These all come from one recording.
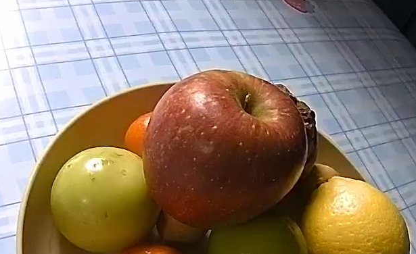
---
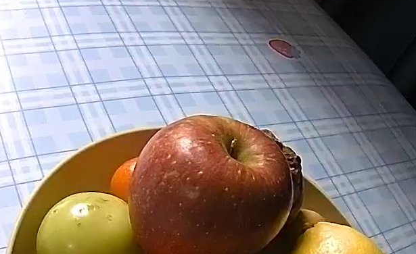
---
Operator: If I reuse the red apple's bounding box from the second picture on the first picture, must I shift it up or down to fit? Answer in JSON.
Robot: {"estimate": "up"}
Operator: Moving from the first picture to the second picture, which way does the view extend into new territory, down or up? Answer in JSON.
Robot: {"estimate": "up"}
